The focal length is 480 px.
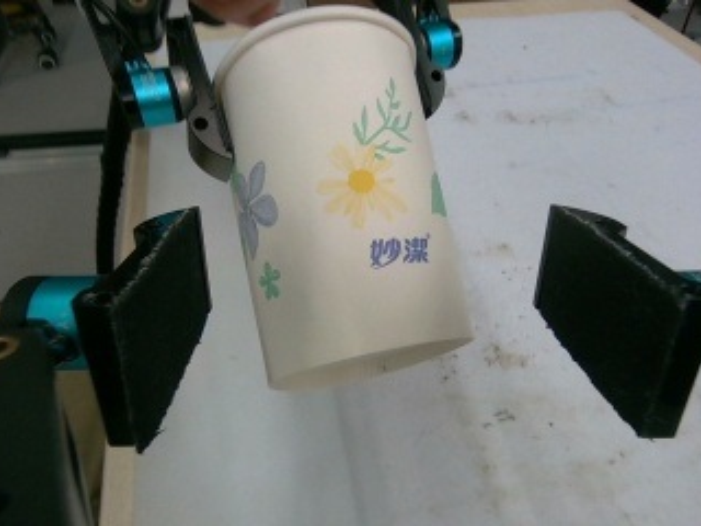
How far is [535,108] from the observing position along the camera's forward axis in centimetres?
39.5

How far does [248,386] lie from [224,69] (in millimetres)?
149

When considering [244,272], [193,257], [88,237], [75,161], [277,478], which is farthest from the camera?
[75,161]

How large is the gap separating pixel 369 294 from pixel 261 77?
0.058 metres

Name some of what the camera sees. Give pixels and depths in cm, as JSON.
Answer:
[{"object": "paper cup", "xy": [353, 209], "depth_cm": 10.6}]

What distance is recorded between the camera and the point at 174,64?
0.122 metres

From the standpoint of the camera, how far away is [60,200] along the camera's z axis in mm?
1212

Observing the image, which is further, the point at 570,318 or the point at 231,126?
the point at 231,126

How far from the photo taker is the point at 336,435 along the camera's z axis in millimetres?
209

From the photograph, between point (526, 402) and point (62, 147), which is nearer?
point (526, 402)

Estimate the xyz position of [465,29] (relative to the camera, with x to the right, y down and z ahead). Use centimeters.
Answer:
(11.8, -24.0, 49.0)

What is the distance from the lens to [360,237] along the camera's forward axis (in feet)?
0.342

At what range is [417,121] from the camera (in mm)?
119

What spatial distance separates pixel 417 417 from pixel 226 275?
0.128 metres

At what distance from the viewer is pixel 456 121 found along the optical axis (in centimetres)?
37.7

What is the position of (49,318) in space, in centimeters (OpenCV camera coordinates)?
(-4.7, 0.9, 7.2)

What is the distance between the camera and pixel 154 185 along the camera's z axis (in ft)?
1.029

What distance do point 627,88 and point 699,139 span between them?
0.079m
